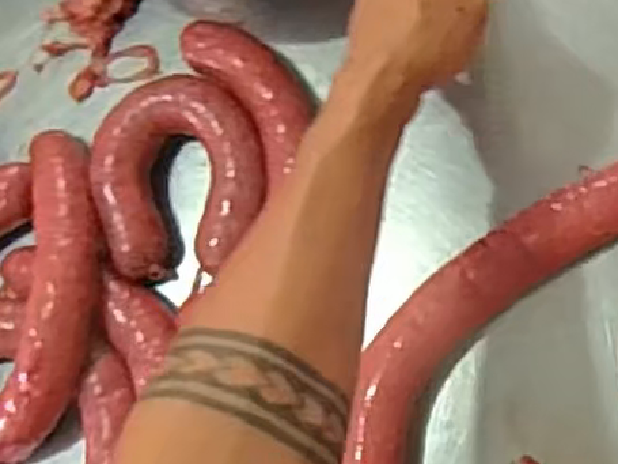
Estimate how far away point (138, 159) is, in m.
0.63
